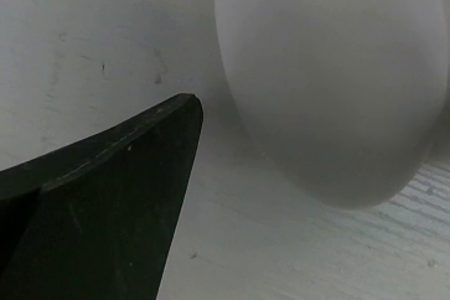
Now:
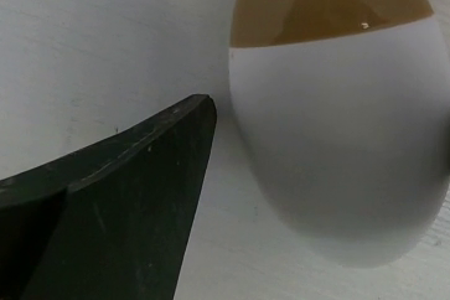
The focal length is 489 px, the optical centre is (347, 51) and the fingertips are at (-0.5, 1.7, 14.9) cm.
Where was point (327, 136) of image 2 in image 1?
[314, 62]
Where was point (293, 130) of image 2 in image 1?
[279, 55]
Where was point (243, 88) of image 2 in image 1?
[227, 13]
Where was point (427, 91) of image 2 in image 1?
[417, 15]
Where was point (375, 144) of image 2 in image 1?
[362, 70]
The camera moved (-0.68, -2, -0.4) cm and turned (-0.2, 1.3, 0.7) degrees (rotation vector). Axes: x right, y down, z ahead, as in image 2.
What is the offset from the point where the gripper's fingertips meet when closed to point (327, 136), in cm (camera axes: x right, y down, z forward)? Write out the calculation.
Match in image 1: (314, 62)
Lens distortion: small
With the camera's turn undone = (314, 62) rotated by (0.2, -1.3, -0.7) degrees = (303, 61)
Parallax in y = 61 - 136 = -75 px
Pixels from centre = 61 - 51 = 10 px
Depth = (focal length * move down - pixels from centre * move ahead) / parallax = (489 * (-2) - 10 * (-0.4)) / (-75) = (-978 - (-4)) / (-75) = -974 / (-75) = 13.0 cm
Right of the camera = (x - centre x) * depth / focal length = (327 - 347) * 13.0 / 489 = -0.5 cm
Down from the camera = (y - centre y) * depth / focal length = (136 - 51) * 13.0 / 489 = 2.3 cm
Offset = (right, down, depth) - fingertips = (-0.5, 2.3, 13.0) - (-0.5, 1.7, 14.9) = (0.0, 0.6, -1.9) cm
Between the fingers? maybe
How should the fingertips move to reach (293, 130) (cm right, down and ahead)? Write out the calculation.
Match in image 1: (279, 55)
Lens distortion: small
With the camera's turn undone = (279, 55) rotated by (0.2, -1.3, -0.7) degrees = (268, 54)
Parallax in y = 54 - 130 = -76 px
Pixels from centre = 54 - 51 = 3 px
Depth = (focal length * move down - pixels from centre * move ahead) / parallax = (489 * (-2) - 3 * (-0.4)) / (-76) = (-978 - (-1.2)) / (-76) = -976.8 / (-76) = 12.9 cm
Right of the camera = (x - centre x) * depth / focal length = (293 - 347) * 12.9 / 489 = -1.4 cm
Down from the camera = (y - centre y) * depth / focal length = (130 - 51) * 12.9 / 489 = 2.1 cm
Offset = (right, down, depth) - fingertips = (-1.4, 2.1, 12.9) - (-0.5, 1.7, 14.9) = (-0.9, 0.4, -2.0) cm
Between the fingers? maybe
